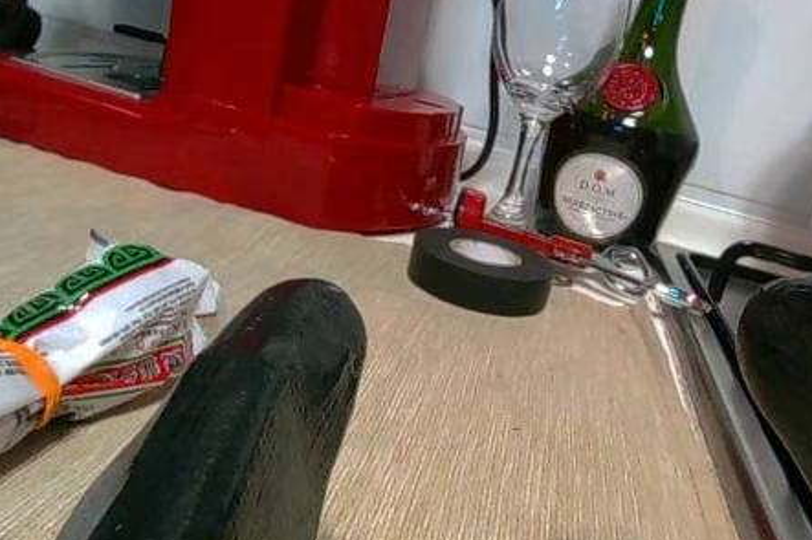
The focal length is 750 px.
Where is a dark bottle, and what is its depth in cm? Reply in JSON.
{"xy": [616, 162], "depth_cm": 46.4}
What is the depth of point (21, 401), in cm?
15.5
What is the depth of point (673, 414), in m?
0.283
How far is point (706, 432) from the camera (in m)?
0.271
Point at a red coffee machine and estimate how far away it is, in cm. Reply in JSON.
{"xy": [263, 107], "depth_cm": 38.2}
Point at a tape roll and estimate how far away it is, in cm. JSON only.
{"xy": [479, 271], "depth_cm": 33.9}
